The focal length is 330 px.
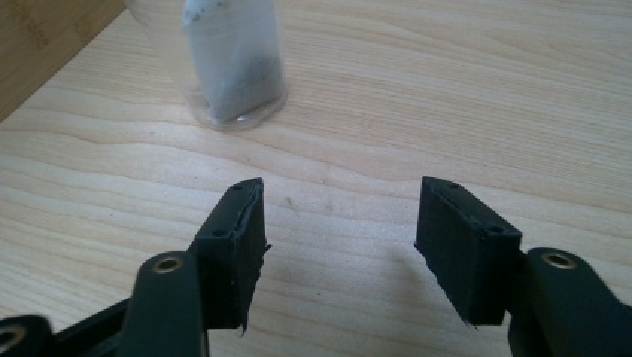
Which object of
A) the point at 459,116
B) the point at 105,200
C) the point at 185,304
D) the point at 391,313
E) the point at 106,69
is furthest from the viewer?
the point at 106,69

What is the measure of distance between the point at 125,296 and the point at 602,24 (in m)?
0.278

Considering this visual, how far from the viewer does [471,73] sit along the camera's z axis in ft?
0.554

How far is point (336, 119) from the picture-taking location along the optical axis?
6.02 inches

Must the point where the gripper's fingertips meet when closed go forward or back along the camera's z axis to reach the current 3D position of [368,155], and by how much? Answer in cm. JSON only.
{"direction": "forward", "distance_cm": 2.9}

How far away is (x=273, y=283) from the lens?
0.112 meters

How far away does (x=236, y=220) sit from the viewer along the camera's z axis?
74mm

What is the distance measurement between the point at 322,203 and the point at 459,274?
6.3 cm

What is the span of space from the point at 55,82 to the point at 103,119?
45 millimetres

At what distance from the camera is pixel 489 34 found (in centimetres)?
18.6

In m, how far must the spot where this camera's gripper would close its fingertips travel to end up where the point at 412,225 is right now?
0.032

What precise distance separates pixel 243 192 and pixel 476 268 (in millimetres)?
60

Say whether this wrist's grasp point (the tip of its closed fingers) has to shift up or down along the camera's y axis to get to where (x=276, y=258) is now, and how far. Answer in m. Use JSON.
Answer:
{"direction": "down", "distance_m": 0.022}

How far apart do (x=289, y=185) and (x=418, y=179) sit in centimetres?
5.3

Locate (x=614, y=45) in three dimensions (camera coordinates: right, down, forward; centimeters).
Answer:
(16.4, -7.3, 17.7)

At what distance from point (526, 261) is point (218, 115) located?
125 millimetres

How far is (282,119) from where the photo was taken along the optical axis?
0.154 metres

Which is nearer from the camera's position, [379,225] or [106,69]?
[379,225]

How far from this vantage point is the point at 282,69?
14.8 cm

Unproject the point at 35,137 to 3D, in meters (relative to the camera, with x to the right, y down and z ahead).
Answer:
(-0.132, -0.019, 0.151)

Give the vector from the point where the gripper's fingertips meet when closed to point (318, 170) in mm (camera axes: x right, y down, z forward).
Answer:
(-8, -10, 25)

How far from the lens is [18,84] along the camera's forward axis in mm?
160

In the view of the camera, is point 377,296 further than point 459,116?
No

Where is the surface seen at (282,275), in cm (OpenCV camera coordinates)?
(-1.2, 3.4, 11.3)

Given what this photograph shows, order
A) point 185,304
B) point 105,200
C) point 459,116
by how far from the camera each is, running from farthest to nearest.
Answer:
point 459,116, point 105,200, point 185,304

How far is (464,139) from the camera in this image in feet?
0.475

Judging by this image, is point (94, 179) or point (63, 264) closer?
point (63, 264)
